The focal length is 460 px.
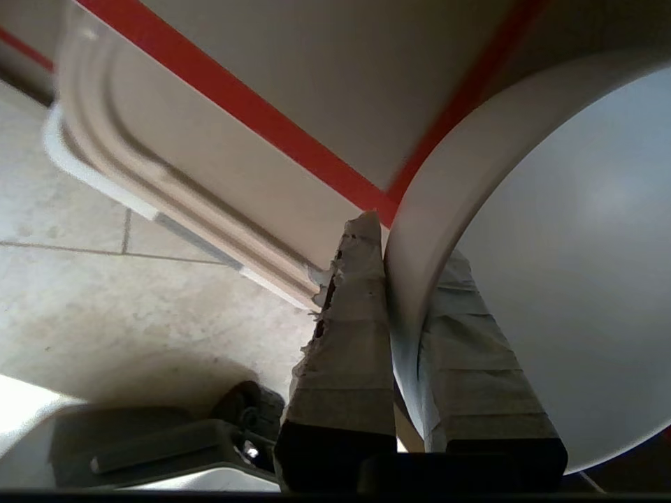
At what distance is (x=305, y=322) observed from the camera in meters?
0.753

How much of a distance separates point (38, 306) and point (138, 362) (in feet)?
0.496

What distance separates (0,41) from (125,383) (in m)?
0.462

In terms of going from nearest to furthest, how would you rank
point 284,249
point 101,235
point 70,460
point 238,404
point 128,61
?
point 128,61 < point 284,249 < point 70,460 < point 101,235 < point 238,404

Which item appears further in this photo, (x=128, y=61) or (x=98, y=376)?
(x=98, y=376)

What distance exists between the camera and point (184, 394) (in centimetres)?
71.6

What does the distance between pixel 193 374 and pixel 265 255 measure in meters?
0.523

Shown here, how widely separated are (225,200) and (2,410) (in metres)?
0.596

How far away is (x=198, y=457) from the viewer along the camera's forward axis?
49.6 cm

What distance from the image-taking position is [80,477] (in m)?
0.476

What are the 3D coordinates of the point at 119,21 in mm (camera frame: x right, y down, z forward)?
(-56, -59, 119)

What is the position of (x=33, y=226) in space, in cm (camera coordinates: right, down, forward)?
(-36.9, -3.1, 56.5)

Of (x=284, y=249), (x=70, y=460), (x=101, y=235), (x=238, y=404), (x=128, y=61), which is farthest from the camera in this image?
(x=238, y=404)

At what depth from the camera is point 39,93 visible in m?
0.436

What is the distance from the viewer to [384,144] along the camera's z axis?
16.0cm

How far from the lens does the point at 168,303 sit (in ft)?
2.163

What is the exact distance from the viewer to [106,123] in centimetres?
22.3

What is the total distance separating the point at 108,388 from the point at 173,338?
116 mm

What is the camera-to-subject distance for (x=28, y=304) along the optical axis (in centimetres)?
59.3

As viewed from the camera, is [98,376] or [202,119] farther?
[98,376]

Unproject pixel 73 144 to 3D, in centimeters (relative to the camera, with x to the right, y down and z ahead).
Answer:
(-17.3, -7.1, 30.5)

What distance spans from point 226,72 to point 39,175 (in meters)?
0.527

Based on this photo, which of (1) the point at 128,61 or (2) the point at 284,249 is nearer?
(1) the point at 128,61
